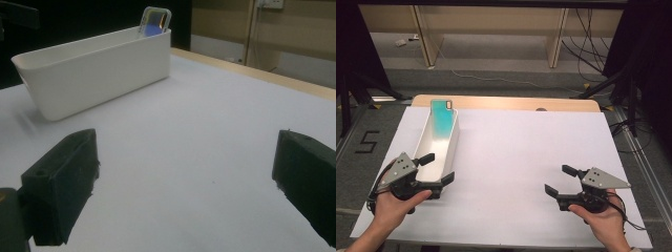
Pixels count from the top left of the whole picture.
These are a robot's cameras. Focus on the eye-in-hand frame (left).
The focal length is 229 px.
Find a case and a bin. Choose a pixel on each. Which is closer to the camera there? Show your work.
Case: pixel (154, 20), depth ≈ 47.6 cm
Bin: pixel (100, 67), depth ≈ 37.7 cm
Comparison: 37.7 < 47.6
Closer: bin
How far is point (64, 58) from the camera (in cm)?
42.6
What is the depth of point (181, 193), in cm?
24.2
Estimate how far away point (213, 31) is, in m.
1.884
